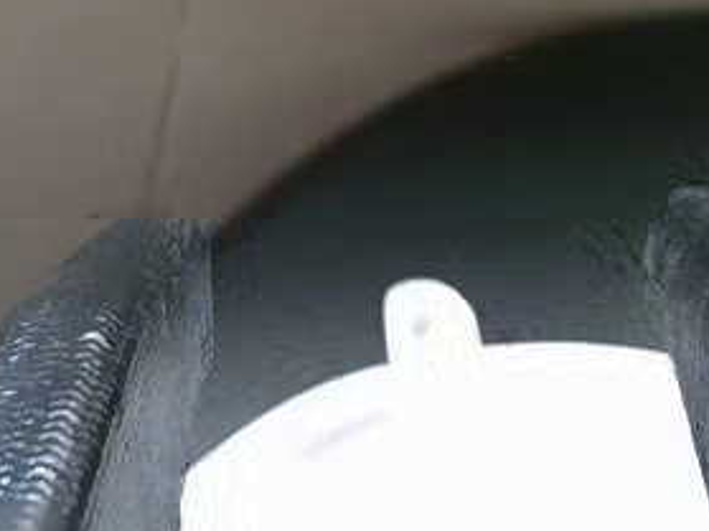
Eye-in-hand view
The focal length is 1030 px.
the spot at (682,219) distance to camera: 0.10 m.
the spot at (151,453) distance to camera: 0.08 m.
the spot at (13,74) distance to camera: 0.27 m.
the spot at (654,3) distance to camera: 0.35 m.
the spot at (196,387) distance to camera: 0.10 m.
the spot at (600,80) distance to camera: 0.31 m.
